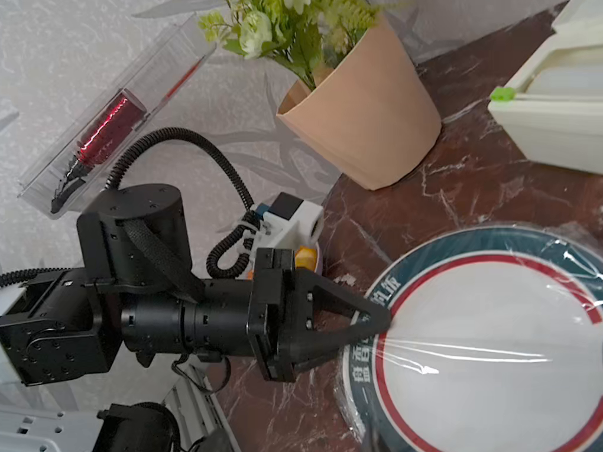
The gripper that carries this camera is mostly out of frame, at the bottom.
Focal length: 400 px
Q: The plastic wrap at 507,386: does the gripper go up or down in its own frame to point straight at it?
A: down
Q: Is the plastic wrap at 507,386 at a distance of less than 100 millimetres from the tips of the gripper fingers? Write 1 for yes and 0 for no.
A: 0
